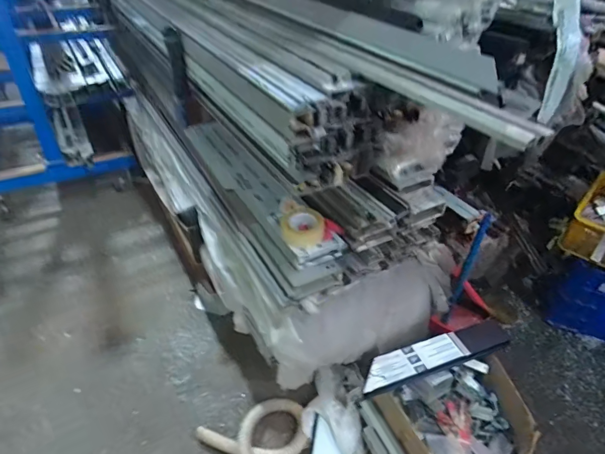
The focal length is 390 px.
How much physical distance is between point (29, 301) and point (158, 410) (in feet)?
3.293

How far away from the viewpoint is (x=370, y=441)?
53.58 inches

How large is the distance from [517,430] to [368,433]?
1.764 feet

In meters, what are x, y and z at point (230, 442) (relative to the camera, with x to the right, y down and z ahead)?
(-0.260, 0.779, 1.413)

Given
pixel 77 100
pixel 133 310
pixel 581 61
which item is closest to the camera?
pixel 581 61

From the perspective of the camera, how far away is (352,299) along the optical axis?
123.3cm

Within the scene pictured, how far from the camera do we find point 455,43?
35.52 inches

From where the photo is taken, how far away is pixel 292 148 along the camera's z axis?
0.805m

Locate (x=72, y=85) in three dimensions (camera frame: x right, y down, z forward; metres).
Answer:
(-1.303, -0.802, 2.207)

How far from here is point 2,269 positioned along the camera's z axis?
7.021 feet

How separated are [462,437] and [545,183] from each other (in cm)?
143.8

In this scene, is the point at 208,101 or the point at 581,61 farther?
the point at 208,101

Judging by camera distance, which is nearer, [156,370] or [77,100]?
[156,370]

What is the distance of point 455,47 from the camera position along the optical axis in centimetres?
89.6

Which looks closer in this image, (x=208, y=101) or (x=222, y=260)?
(x=208, y=101)

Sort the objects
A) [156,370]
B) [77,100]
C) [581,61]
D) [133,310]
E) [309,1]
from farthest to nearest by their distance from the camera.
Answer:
[77,100] → [133,310] → [156,370] → [309,1] → [581,61]

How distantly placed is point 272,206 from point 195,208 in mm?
558

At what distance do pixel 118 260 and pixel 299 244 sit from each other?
5.004 ft

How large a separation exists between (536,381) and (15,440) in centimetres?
209.3

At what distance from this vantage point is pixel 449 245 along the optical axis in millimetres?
1654

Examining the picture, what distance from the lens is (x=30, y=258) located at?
219.0 cm

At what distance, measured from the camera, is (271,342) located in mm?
1175

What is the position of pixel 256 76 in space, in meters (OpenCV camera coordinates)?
(-0.105, -0.345, 0.893)
